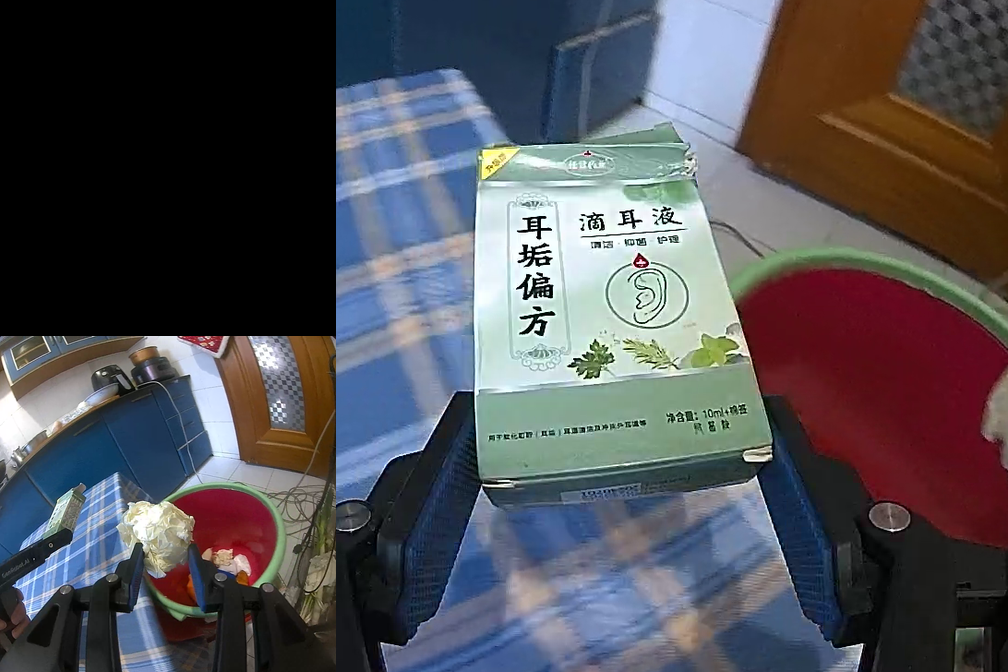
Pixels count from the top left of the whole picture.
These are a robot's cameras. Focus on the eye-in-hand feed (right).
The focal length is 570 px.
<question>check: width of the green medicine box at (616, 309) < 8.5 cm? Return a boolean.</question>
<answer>True</answer>
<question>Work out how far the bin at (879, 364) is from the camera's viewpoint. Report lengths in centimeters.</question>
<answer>~38.3 cm</answer>
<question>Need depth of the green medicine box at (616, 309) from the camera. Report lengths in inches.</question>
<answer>~4.6 in</answer>
